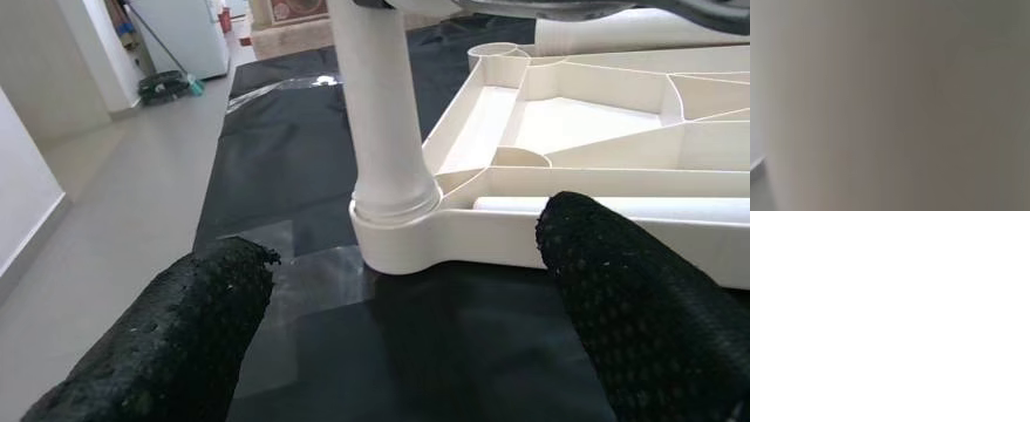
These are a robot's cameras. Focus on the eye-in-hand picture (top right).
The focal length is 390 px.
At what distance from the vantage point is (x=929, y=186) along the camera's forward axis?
5.7cm

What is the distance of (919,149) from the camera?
5.5cm

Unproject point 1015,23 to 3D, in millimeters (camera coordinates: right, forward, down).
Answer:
(16, 49, -10)

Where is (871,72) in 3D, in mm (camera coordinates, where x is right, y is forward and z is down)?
(-2, 52, -4)

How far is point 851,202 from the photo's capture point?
5.9cm

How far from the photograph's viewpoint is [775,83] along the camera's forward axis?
56 mm

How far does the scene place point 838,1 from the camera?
0.166ft

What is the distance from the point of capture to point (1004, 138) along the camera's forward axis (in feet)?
0.177

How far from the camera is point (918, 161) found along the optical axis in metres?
0.056

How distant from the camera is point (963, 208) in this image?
5.8 cm

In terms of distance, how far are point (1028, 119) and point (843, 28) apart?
28mm

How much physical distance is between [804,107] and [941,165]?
0.021m

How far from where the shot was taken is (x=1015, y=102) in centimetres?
5.2

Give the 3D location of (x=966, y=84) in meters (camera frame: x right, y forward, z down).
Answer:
(0.010, 0.052, -0.003)

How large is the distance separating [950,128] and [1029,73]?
1.3cm
